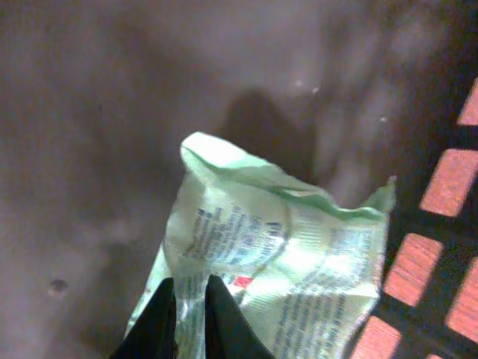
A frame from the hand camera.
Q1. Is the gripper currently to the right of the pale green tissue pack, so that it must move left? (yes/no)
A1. no

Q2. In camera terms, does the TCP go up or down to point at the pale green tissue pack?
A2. up

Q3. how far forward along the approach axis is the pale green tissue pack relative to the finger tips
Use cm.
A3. ~0.6 cm

